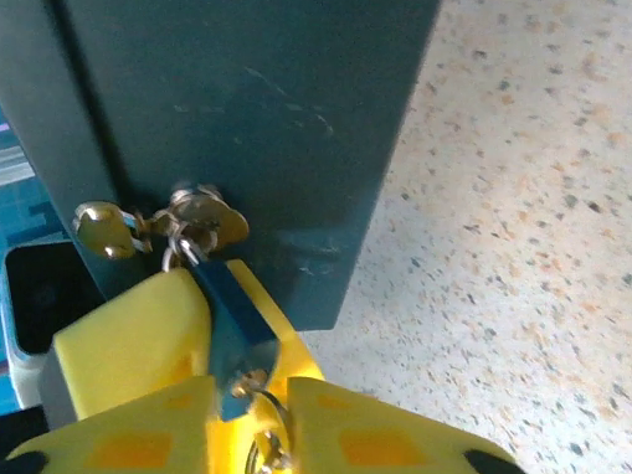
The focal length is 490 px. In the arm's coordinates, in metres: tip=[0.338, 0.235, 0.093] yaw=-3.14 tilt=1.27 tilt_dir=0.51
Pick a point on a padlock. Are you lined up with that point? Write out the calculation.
Padlock: at (232, 320)
Where the gripper would land, going straight down: (598, 268)
Offset right in the image ≈ -0.013 m
Offset up in the image ≈ 0.009 m, after correcting for the viewing angle (in raw pixels, the point is below the landing spot)
Image right, in the arm's axes = (cos(yaw), sin(yaw)) = (cos(-3.14), sin(-3.14)) = (-1.000, -0.002)
Image up, in the arm's axes = (-sin(yaw), cos(yaw)) = (0.002, -1.000)
Move = offset right × image right + offset up × image up = -0.013 × (-1.000, -0.002) + 0.009 × (0.002, -1.000) = (0.013, -0.009) m
Goal = tip + move = (0.338, 0.235) + (0.013, -0.009) = (0.351, 0.226) m
Distance to move = √(0.013² + (-0.009)²) = 0.016 m
Lined up (within 0.02 m)? 0.016 < 0.02, so yes
